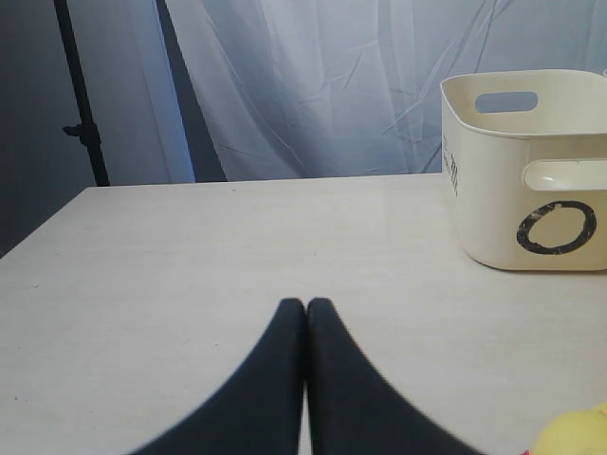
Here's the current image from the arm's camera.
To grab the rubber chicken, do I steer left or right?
right

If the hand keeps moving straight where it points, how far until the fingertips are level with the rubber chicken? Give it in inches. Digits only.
3.2

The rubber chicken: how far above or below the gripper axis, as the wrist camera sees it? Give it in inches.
down 4.7

